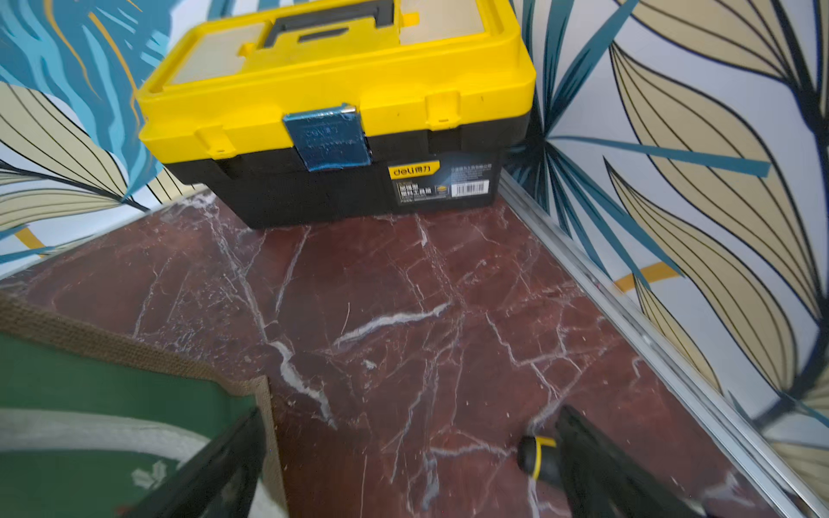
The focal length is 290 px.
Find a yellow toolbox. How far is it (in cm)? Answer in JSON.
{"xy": [329, 108], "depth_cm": 24.8}
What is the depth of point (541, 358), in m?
0.273
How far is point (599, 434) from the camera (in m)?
0.078
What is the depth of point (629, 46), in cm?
22.1
